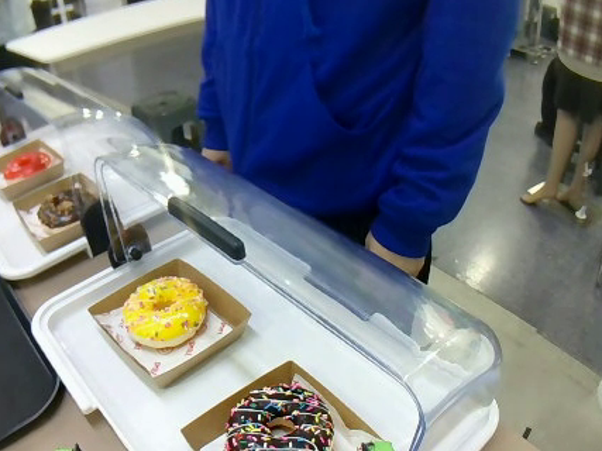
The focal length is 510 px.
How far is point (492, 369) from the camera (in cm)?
31.1
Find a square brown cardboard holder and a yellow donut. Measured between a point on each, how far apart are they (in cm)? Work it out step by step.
Square brown cardboard holder: at (229, 309), depth ≈ 56.1 cm
Yellow donut: at (165, 309), depth ≈ 55.2 cm
Gap in the image plane ≈ 6.9 cm
Depth gap = 56.1 - 55.2 = 0.9 cm
Distance = sqrt(gap in the image plane^2 + depth gap^2) = sqrt(6.9^2 + 0.9^2) = 7.0 cm
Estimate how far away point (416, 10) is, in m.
0.429
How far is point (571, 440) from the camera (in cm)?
130.8
